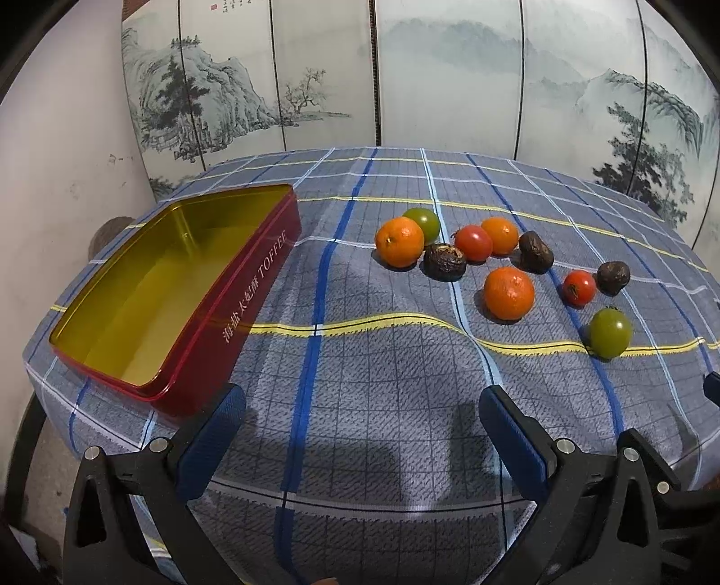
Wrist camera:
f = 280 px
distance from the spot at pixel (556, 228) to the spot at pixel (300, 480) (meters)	0.381
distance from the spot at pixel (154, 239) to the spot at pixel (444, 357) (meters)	0.331
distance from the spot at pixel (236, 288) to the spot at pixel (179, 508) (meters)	0.144
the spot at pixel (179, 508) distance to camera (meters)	0.040
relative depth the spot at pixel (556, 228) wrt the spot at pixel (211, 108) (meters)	-0.670
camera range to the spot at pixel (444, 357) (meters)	0.147
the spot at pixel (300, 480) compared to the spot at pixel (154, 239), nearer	spot at pixel (300, 480)
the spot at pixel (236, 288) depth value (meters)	0.166
